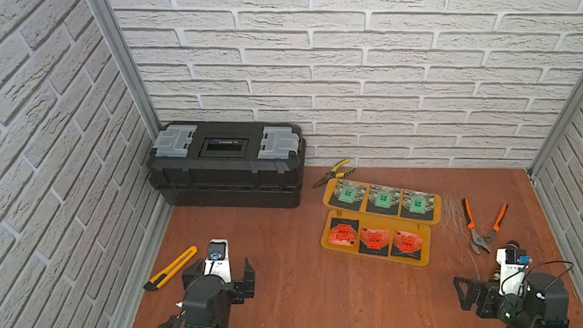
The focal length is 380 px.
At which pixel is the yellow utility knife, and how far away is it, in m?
(175, 266), 0.988 m
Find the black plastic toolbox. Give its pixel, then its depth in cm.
(212, 164), 100.7 cm
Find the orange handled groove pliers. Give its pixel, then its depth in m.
(478, 242), 1.044 m
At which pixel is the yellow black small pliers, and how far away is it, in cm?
(338, 171), 122.3 cm
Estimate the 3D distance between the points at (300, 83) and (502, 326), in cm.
80.7
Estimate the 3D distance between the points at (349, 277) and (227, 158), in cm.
45.6
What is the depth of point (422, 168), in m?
1.251
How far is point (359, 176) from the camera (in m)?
1.229
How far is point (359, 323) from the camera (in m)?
0.908
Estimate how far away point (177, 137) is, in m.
1.048
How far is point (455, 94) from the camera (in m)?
1.061
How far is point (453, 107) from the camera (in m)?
1.098
